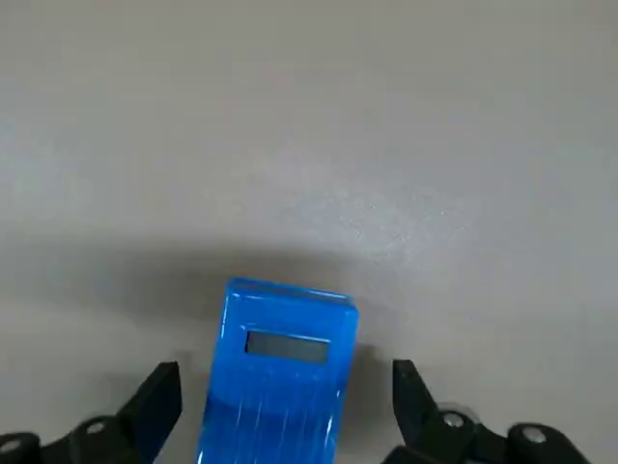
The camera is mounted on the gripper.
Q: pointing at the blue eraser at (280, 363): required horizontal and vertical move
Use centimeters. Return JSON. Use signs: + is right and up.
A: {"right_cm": -0.2, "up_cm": 0.8}
